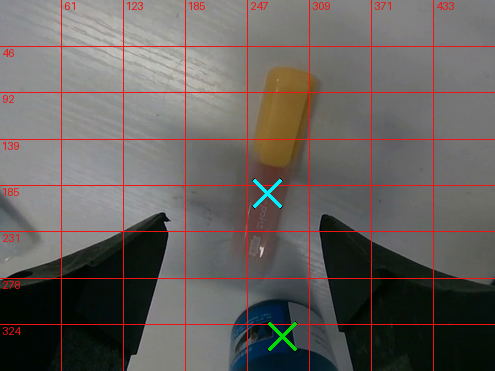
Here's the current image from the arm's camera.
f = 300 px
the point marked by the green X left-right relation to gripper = right
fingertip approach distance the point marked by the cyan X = 1.7cm
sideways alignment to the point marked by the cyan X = right 1.3cm
